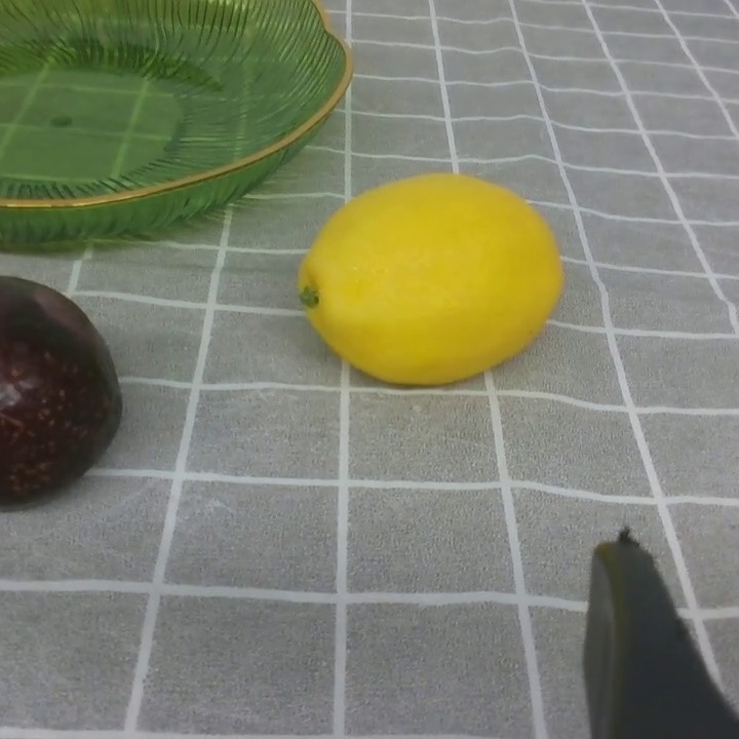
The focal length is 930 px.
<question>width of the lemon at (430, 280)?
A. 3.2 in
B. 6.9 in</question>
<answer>A</answer>
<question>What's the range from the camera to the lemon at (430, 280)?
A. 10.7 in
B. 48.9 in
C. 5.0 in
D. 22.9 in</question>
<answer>A</answer>
